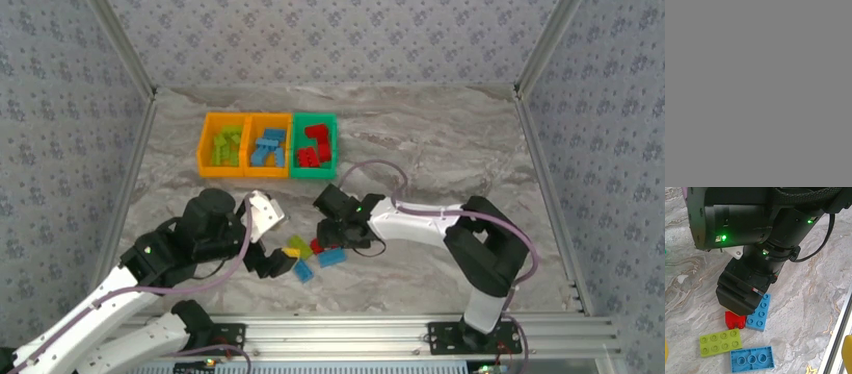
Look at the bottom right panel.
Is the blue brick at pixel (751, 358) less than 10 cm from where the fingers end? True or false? False
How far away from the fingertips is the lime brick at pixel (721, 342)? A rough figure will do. Distance is 21 cm.
